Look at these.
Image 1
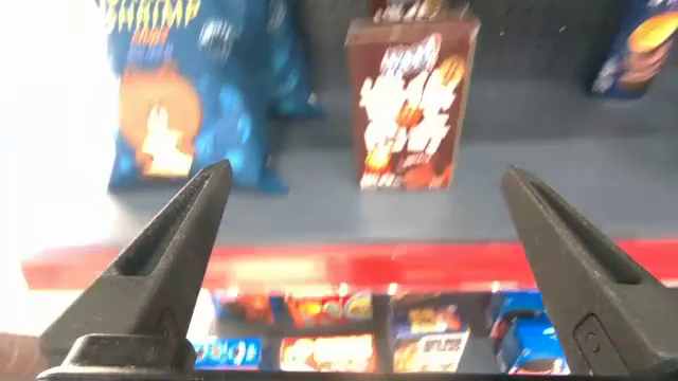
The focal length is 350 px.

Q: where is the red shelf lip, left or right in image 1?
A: right
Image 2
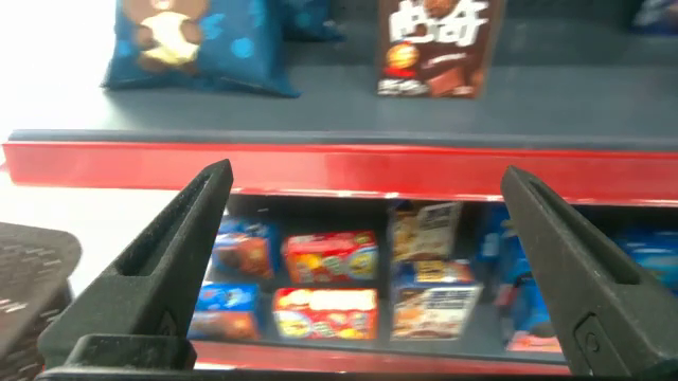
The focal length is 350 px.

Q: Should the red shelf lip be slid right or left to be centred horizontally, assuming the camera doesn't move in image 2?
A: left
